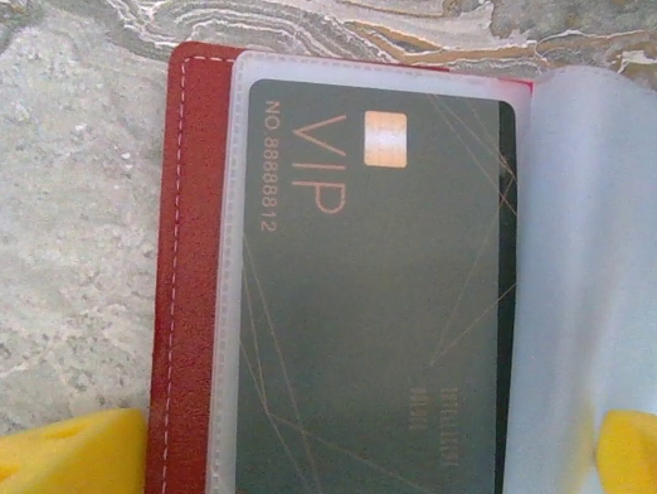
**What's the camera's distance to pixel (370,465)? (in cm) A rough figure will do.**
Approximately 9 centimeters.

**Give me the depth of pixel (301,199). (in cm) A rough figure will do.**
About 9 centimeters from the camera.

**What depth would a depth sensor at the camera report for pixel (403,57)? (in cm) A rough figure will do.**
I'd say 11 centimeters.

